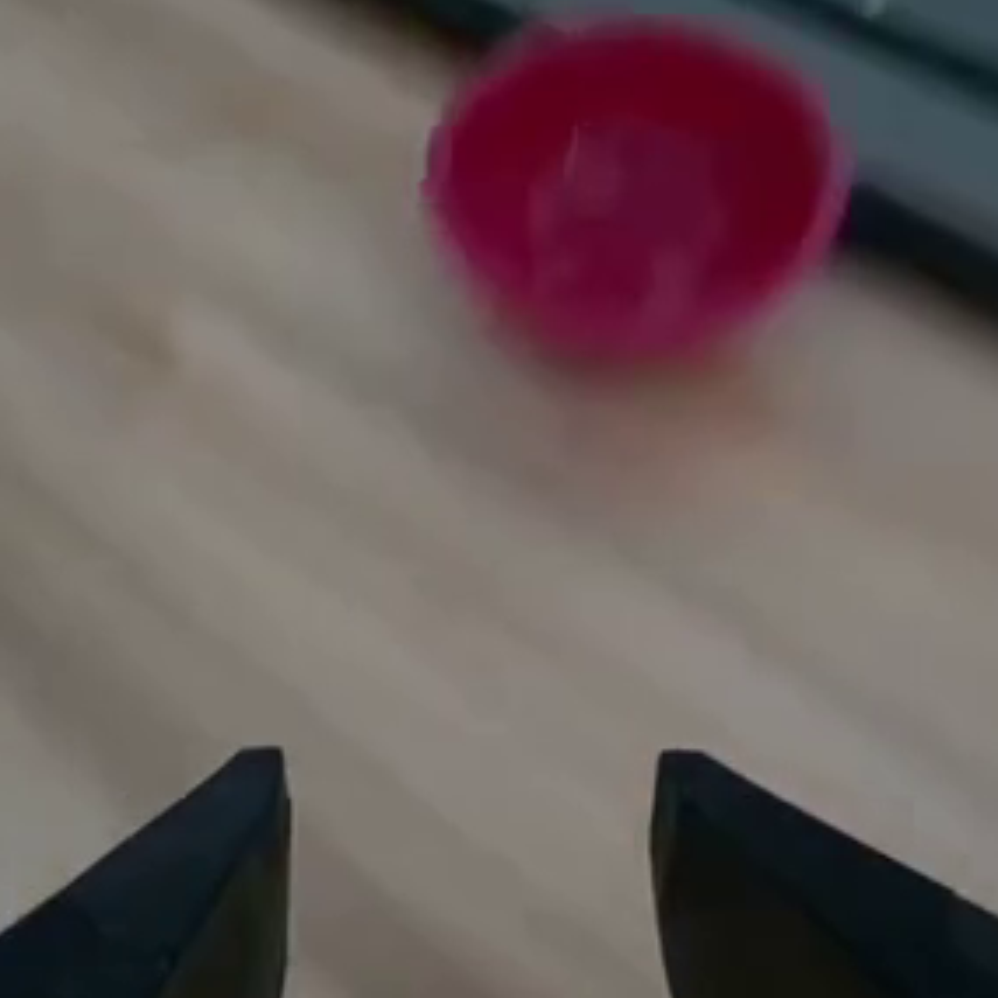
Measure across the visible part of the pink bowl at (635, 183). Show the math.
Real size ≈ 11.1 cm
Edge pixels: (498, 316), (760, 53)
Size in pixels = √((760 − 498)² + (316 − 53)²) = 371 px
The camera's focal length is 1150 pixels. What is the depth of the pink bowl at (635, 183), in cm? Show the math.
Depth = focal length × real size / size in pixels = 1150 × 11.1 / 371 = 34.4 cm
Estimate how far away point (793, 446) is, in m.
0.343
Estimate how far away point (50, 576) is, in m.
0.348
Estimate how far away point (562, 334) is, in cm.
31.4
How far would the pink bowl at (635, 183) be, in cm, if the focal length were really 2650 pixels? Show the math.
Depth = focal length × real size / size in pixels = 2650 × 11.1 / 371 = 79.3 cm
